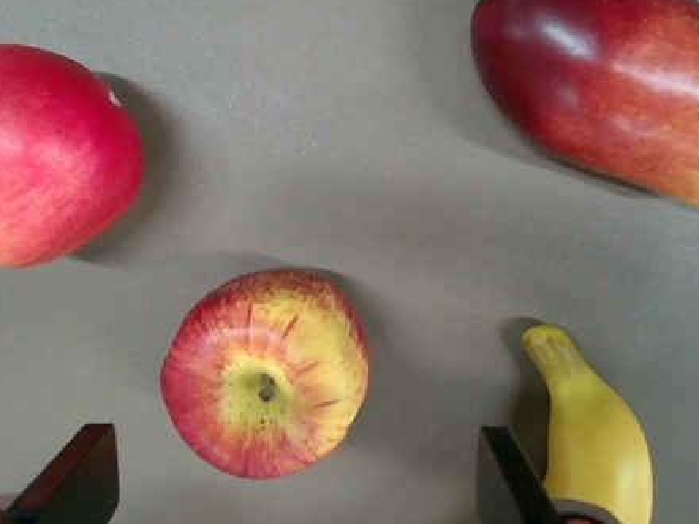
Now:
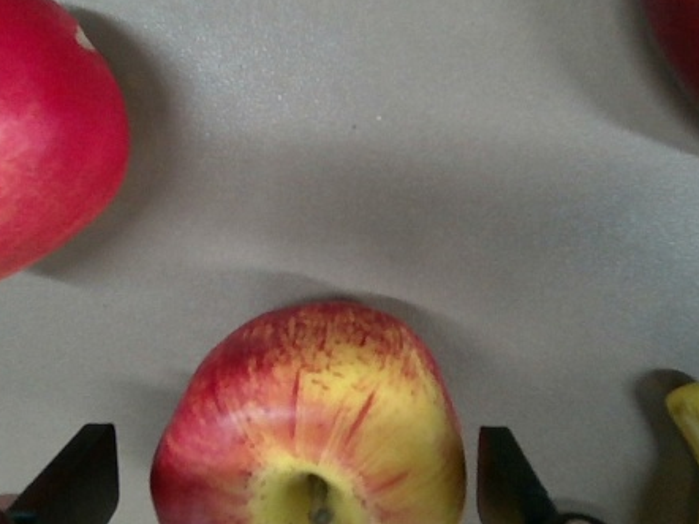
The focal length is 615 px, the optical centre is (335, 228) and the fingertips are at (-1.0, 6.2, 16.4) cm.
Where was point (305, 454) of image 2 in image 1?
[256, 354]
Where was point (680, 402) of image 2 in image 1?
[528, 338]
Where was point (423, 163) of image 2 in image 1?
[345, 175]
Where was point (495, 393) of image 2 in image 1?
[405, 337]
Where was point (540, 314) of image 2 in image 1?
[432, 279]
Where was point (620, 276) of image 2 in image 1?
[487, 251]
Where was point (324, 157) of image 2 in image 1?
[278, 172]
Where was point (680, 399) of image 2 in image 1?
[529, 336]
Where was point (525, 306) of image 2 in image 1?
[422, 273]
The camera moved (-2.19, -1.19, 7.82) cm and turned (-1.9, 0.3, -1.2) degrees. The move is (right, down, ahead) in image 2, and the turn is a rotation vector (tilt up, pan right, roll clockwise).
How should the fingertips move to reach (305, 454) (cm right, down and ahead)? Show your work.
Same point in image 1: (256, 354)
Lens distortion: small
Corrected for the turn = (256, 354) rotated by (1.9, -0.3, 1.2) degrees = (251, 331)
Shift in y = 331 - 454 = -123 px
Pixels from centre = 331 - 228 = 103 px
Depth = (focal length × move down - pixels from centre × move ahead) / shift = (615 × (-1.19) - 103 × 7.82) / (-123) = (-731.85 - 805.46) / (-123) = -1537.31 / (-123) = 12.5 cm
Right of the camera = (x - centre x) × depth / focal length = (305 - 335) × 12.5 / 615 = -0.6 cm
Down from the camera = (y - centre y) × depth / focal length = (454 - 228) × 12.5 / 615 = 4.6 cm
Offset = (right, down, depth) - fingertips = (-0.6, 4.6, 12.5) - (-1.0, 6.2, 16.4) = (0.4, -1.6, -3.9) cm
Between the fingers? no
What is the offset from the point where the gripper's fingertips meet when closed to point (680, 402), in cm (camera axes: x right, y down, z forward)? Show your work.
Same point in image 1: (528, 338)
Lens distortion: small
Corrected for the turn = (528, 338) rotated by (1.9, -0.3, 1.2) degrees = (521, 321)
Shift in x = 521 - 680 = -159 px
Pixels from centre = 521 - 335 = 186 px
Depth = (focal length × move right - pixels from centre × move ahead) / shift = (615 × (-2.19) - 186 × 7.82) / (-159) = (-1346.85 - 1454.52) / (-159) = -2801.37 / (-159) = 17.6 cm
Right of the camera = (x - centre x) × depth / focal length = (680 - 335) × 17.6 / 615 = 9.9 cm
Down from the camera = (y - centre y) × depth / focal length = (402 - 228) × 17.6 / 615 = 5.0 cm
Offset = (right, down, depth) - fingertips = (9.9, 5.0, 17.6) - (-1.0, 6.2, 16.4) = (10.9, -1.2, 1.2) cm
Between the fingers? no
